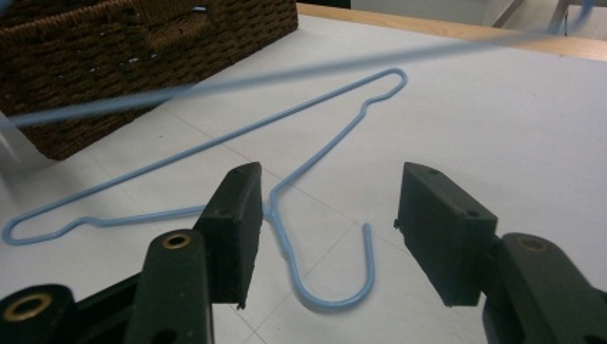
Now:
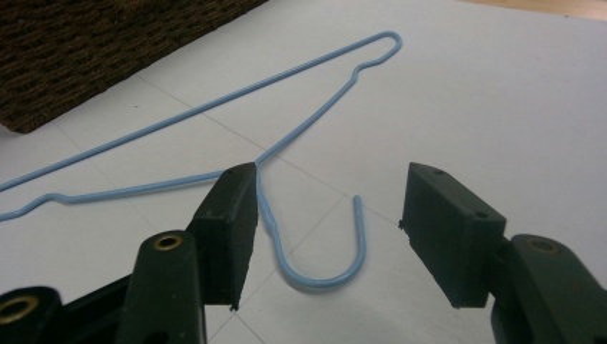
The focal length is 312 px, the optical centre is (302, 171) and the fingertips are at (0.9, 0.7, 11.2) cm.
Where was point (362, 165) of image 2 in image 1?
[372, 194]
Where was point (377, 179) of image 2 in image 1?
[385, 208]
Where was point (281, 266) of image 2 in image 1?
[297, 288]
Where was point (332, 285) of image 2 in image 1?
[344, 307]
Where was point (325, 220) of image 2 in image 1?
[337, 245]
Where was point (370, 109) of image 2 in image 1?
[378, 141]
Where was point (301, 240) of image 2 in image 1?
[315, 264]
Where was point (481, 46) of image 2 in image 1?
[481, 82]
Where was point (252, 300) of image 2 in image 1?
[271, 319]
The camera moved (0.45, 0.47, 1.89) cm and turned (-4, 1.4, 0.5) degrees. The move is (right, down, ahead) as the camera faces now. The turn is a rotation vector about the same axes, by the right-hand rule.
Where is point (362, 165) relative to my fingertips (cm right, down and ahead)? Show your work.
Match in image 1: (372, 194)
Lens distortion: small
With the camera's turn undone = (372, 194) rotated by (4, -1.4, -0.5) degrees = (364, 172)
Disparity in y = 172 - 165 = 7 px, too small to triangulate
Depth by eye ~ 21.0 cm
Right of the camera = (x - centre x) * depth / focal length = (362 - 302) * 21.0 / 312 = 4.0 cm
Down from the camera = (y - centre y) * depth / focal length = (165 - 171) * 21.0 / 312 = -0.4 cm
From the fingertips = (right, down, depth) - fingertips = (4.0, -0.4, 21.0) - (0.9, 0.7, 11.2) = (3.1, -1.1, 9.8) cm
Between the fingers? no
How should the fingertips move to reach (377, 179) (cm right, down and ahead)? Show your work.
Match in image 1: (385, 208)
Lens distortion: small
With the camera's turn undone = (385, 208) rotated by (4, -1.4, -0.5) degrees = (377, 185)
Disparity in y = 185 - 179 = 6 px, too small to triangulate
Depth by eye ~ 20.0 cm
Right of the camera = (x - centre x) * depth / focal length = (377 - 302) * 20.0 / 312 = 4.8 cm
Down from the camera = (y - centre y) * depth / focal length = (179 - 171) * 20.0 / 312 = 0.5 cm
From the fingertips = (right, down, depth) - fingertips = (4.8, 0.5, 20.0) - (0.9, 0.7, 11.2) = (3.9, -0.2, 8.8) cm
Between the fingers? no
